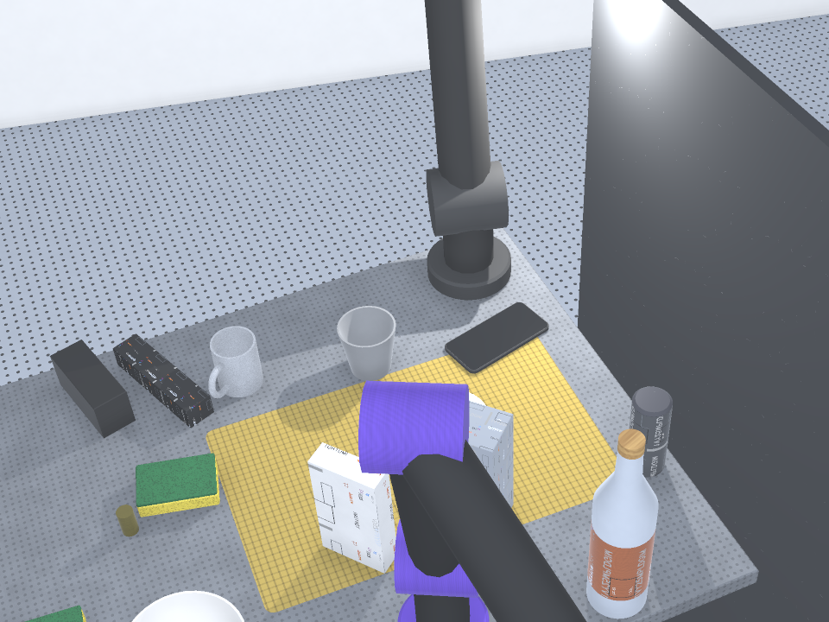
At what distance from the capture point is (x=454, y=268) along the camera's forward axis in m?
1.99

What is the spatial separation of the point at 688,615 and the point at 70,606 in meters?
1.19

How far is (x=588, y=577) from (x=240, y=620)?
0.43 metres

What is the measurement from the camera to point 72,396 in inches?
73.32

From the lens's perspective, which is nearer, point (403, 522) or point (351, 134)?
point (403, 522)

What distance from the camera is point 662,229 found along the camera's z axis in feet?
6.30

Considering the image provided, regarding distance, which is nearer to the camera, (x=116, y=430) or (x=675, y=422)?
(x=116, y=430)

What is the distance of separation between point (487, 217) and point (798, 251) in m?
0.49

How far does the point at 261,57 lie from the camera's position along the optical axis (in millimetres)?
3982

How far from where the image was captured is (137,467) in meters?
1.74

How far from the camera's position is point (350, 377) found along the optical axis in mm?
1882

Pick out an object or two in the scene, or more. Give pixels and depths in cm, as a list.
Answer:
- cup (368,333): 189.4 cm
- box (353,508): 155.8 cm

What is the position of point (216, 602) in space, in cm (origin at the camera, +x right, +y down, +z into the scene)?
(-24.6, 36.2, 155.3)

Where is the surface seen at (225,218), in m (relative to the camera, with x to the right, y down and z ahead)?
(-0.546, -0.269, 3.616)

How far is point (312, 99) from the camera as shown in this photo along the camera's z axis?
402.5 centimetres

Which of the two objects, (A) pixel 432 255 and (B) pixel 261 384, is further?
(A) pixel 432 255

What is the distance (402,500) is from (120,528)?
24.46 inches

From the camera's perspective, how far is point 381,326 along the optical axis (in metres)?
1.88
